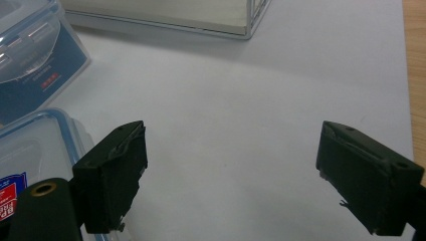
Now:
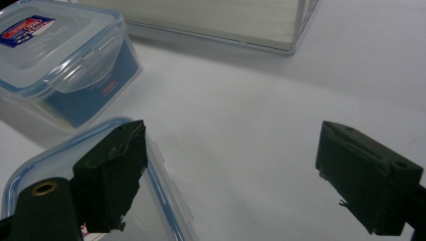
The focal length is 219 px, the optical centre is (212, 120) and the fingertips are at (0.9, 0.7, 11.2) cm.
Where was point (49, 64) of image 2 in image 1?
out of view
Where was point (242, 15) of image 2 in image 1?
[197, 1]
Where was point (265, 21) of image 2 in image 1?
[220, 6]
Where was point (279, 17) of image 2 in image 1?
[234, 2]
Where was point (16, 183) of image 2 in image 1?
out of view
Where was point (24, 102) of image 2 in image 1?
out of view
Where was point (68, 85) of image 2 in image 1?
out of view
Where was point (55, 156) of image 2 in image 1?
out of view
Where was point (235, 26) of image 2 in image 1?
[189, 12]
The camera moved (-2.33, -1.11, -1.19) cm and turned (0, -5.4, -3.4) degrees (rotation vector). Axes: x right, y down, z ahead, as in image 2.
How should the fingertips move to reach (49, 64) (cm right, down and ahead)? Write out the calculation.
Same point in image 1: out of view, so can't triangulate
Estimated depth ≈ 18.7 cm
Right of the camera = (x - centre x) * depth / focal length = (49 - 212) * 18.7 / 219 = -13.9 cm
Down from the camera = (y - centre y) * depth / focal length = (64 - 120) * 18.7 / 219 = -4.8 cm
Offset = (right, down, depth) - fingertips = (-13.9, -4.8, 18.7) - (0.9, 0.7, 11.2) = (-14.8, -5.5, 7.5) cm
Between the fingers? no
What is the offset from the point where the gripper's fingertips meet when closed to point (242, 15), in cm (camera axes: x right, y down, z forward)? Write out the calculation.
Same point in image 1: (197, 1)
Lens distortion: small
With the camera's turn undone = (197, 1) rotated by (0, 5.4, 3.4) degrees = (225, 1)
Disparity in x = 225 - 242 = -17 px
Pixels from centre = 225 - 212 = 13 px
Depth = (focal length * move right - pixels from centre * move ahead) / disparity = (219 * (-2.33) - 13 * (-1.19)) / (-17) = (-510.27 - (-15.47)) / (-17) = -494.8 / (-17) = 29.1 cm
Right of the camera = (x - centre x) * depth / focal length = (242 - 212) * 29.1 / 219 = 4.0 cm
Down from the camera = (y - centre y) * depth / focal length = (15 - 120) * 29.1 / 219 = -14.0 cm
Offset = (right, down, depth) - fingertips = (4.0, -14.0, 29.1) - (0.9, 0.7, 11.2) = (3.1, -14.7, 17.9) cm
Between the fingers? no
